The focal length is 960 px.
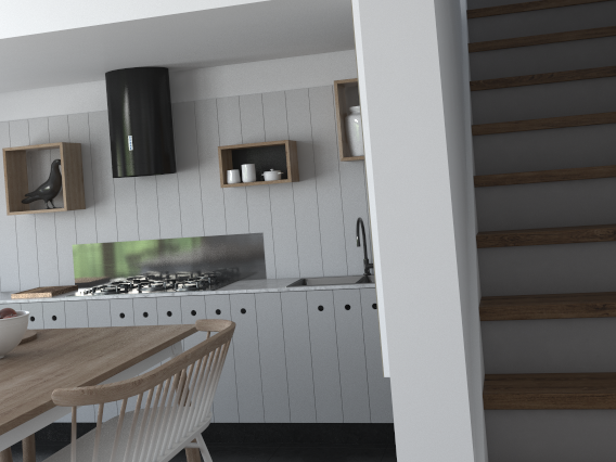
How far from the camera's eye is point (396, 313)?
2.35m

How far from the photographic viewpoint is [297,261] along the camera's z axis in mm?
6153

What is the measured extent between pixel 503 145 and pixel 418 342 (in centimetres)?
149

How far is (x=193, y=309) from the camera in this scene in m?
5.71

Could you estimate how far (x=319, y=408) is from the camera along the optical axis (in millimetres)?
5599

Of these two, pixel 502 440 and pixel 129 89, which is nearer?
pixel 502 440

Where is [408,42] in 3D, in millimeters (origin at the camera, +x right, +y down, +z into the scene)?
(236, -449, 2306)

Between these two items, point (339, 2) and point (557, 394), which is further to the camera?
point (339, 2)

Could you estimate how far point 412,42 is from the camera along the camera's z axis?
2.30m

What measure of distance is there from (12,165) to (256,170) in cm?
166

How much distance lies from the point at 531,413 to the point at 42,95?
4736 mm

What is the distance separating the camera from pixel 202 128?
245 inches

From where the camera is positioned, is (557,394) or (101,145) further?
(101,145)

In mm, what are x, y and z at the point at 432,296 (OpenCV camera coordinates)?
(288, 151, 2332)

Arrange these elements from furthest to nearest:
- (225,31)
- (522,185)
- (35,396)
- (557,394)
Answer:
(225,31), (522,185), (35,396), (557,394)

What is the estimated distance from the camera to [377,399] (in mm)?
5530

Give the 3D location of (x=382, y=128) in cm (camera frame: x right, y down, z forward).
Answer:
(18, -25, 233)

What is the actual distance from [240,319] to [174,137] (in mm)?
1373

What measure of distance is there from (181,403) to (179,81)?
131 inches

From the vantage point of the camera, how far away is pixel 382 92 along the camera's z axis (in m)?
2.32

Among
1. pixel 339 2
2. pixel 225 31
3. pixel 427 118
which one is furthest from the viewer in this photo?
pixel 225 31

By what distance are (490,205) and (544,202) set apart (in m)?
0.17

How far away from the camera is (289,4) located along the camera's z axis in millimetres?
4309
